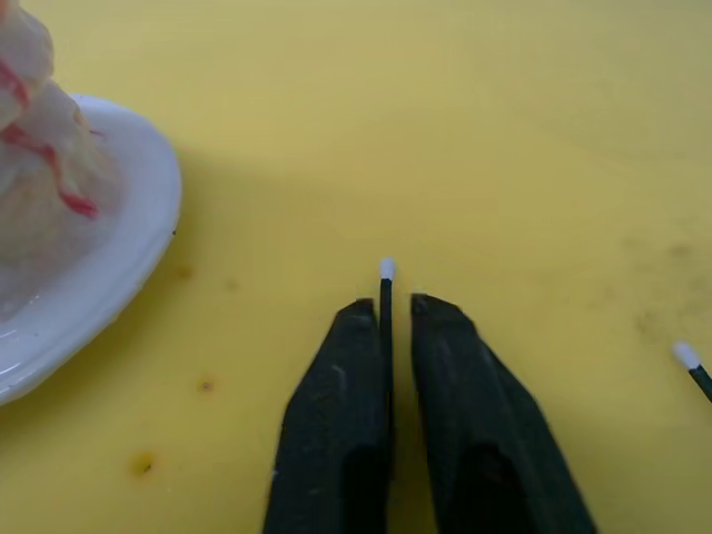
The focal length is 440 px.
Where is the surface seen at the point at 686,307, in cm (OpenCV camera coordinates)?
(8.3, 1.2, 11.1)

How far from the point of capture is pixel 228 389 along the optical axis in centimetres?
9.6

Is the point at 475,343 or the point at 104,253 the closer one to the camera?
the point at 475,343

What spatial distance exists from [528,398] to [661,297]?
68mm

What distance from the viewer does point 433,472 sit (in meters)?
0.068

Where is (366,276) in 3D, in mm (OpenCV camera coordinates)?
(2, 4, 111)

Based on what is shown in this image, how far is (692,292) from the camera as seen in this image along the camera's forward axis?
0.114m

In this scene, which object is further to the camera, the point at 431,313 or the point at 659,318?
the point at 659,318

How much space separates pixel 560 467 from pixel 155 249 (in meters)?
0.100

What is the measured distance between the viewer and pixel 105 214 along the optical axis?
106 millimetres

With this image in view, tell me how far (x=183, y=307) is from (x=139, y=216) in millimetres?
27

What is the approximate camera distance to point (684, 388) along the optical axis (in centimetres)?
9.8

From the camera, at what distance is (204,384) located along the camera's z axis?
3.80 inches

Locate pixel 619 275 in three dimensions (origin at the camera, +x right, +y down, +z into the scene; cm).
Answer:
(6.9, 0.4, 11.6)

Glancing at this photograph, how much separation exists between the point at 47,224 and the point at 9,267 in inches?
0.45

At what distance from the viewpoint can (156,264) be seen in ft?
0.356

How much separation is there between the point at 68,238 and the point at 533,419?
0.103 metres

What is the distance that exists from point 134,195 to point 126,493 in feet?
0.231

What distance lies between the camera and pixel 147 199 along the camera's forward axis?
0.379 ft

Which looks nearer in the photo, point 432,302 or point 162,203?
point 432,302

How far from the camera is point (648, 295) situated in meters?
0.113
